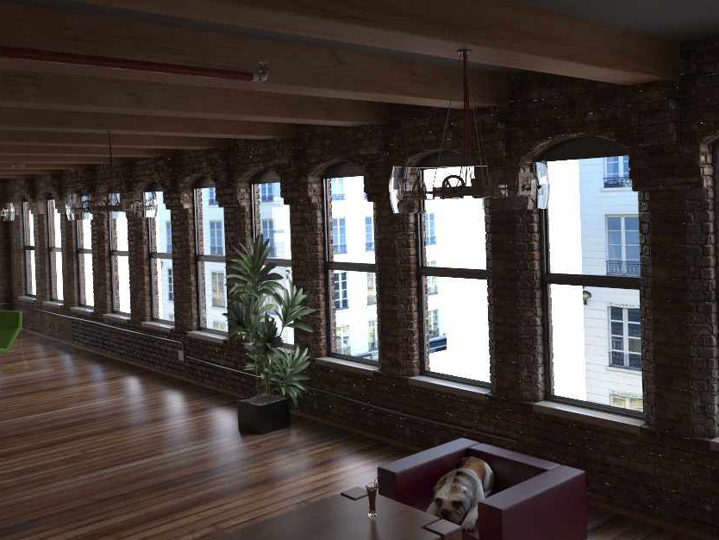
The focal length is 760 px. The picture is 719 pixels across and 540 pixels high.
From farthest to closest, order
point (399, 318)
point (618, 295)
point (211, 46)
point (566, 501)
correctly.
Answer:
point (399, 318)
point (618, 295)
point (566, 501)
point (211, 46)

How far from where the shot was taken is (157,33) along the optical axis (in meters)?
4.16

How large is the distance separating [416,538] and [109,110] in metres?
3.71

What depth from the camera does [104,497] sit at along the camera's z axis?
6.61 metres

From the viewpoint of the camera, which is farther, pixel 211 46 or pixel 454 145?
pixel 454 145

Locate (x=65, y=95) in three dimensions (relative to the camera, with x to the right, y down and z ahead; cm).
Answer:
(-204, -121, 530)

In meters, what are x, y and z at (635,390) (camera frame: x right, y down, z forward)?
(2.08, 0.90, 5.76)

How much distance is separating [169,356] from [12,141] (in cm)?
431

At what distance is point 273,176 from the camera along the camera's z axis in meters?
9.17

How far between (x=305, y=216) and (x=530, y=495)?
4.61 m

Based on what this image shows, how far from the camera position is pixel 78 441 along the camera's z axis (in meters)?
8.23

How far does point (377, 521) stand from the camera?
448 cm

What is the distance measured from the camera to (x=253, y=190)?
9.57m

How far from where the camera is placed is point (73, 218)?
6934 millimetres

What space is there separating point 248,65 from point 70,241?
34.8 feet

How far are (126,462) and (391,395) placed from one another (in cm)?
259

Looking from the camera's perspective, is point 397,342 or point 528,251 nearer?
point 528,251

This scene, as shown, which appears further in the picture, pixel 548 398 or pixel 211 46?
pixel 548 398

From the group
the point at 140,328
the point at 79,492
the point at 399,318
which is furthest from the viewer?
the point at 140,328

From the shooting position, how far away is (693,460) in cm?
528

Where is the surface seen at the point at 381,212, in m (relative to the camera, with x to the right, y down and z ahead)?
(0.22, -0.57, 7.51)

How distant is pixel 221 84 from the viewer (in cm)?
461

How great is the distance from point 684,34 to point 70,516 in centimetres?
575
